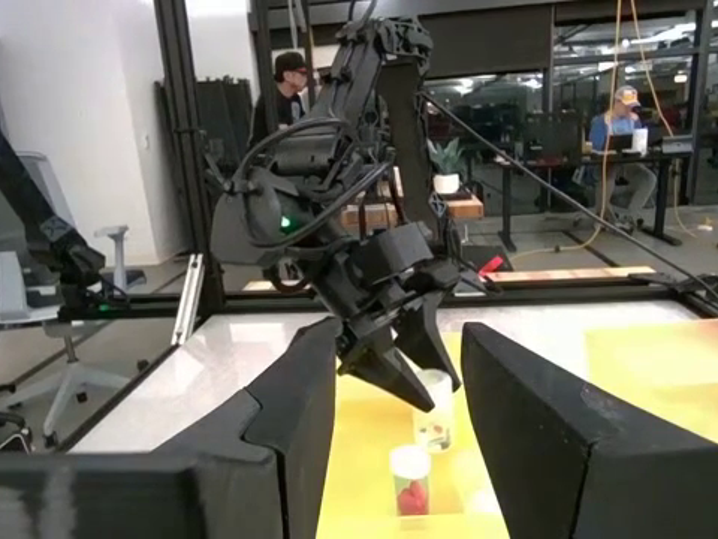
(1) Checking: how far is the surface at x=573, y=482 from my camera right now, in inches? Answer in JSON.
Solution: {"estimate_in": 2.6}
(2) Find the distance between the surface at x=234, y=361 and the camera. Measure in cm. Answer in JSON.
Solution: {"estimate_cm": 64.2}
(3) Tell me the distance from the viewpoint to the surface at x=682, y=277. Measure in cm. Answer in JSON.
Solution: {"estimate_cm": 74.3}
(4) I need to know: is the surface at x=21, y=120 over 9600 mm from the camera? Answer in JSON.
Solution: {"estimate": false}
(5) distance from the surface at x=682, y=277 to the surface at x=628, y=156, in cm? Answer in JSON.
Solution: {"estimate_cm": 335.7}
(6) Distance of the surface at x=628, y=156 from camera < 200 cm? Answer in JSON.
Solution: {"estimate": false}
